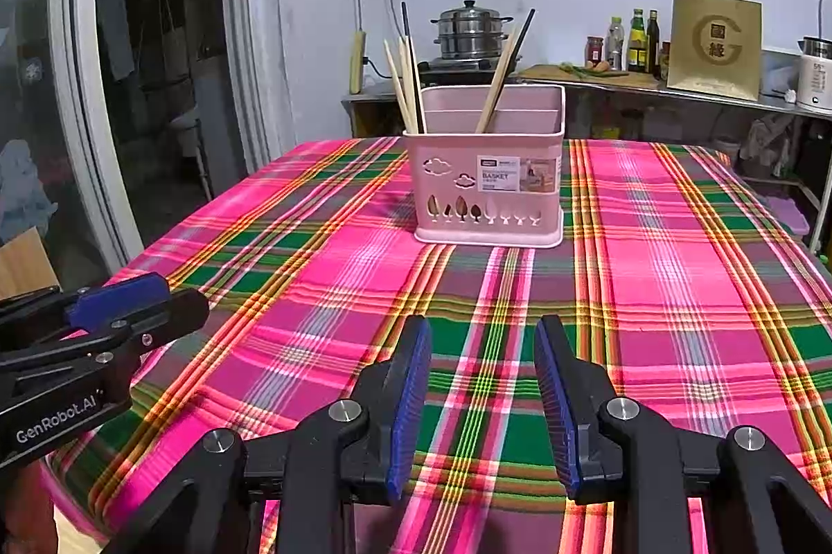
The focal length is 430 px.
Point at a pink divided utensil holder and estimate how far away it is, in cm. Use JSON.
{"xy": [480, 187], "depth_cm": 38.7}
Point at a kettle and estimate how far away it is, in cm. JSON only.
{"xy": [819, 77], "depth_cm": 93.9}
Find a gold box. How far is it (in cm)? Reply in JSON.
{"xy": [715, 34], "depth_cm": 102.3}
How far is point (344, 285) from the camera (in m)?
0.354
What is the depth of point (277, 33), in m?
1.140
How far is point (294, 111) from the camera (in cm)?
126.4
